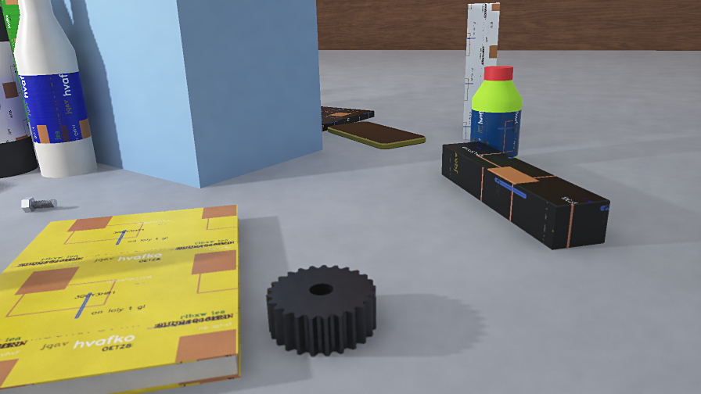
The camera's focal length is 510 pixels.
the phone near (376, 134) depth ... 72.7 cm
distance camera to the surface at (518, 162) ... 46.7 cm
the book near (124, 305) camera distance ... 28.5 cm
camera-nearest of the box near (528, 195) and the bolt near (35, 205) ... The box
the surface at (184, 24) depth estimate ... 48.8 cm
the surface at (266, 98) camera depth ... 58.8 cm
